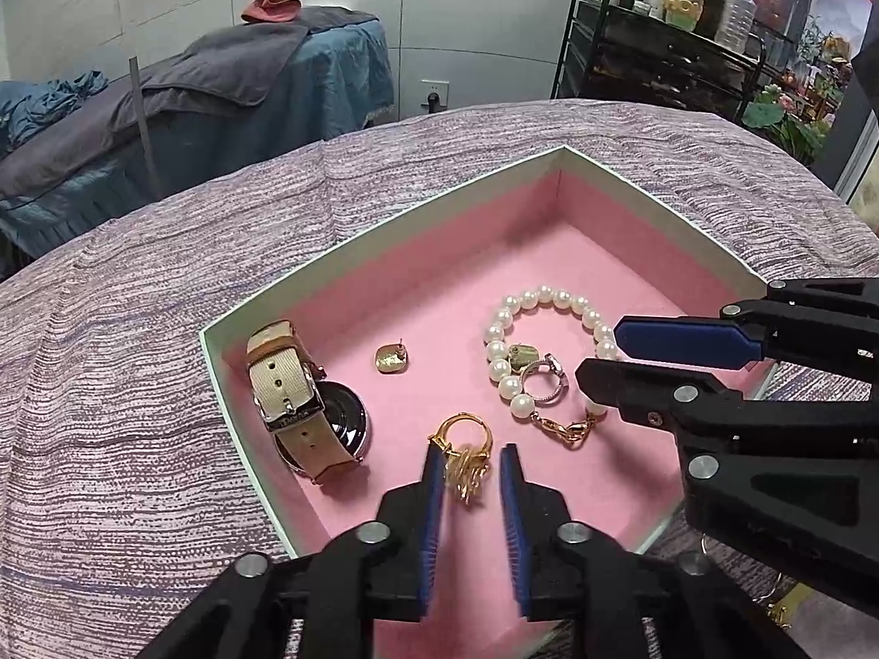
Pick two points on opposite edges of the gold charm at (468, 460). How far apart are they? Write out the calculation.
Physical span ≈ 3.2 cm
Opposite edges: (453, 415), (479, 491)
Apparent span = √((479 − 453)² + (491 − 415)²) = 80 px
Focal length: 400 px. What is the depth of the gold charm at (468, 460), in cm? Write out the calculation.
Depth = focal length × physical span ÷ apparent span = 400 × 3.2 ÷ 80 = 16.0 cm
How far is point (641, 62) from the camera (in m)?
0.560
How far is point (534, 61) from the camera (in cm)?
96.9
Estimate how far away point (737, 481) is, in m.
0.066
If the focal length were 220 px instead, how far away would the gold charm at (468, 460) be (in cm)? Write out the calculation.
Depth = focal length × physical span ÷ apparent span = 220 × 3.2 ÷ 80 = 8.8 cm
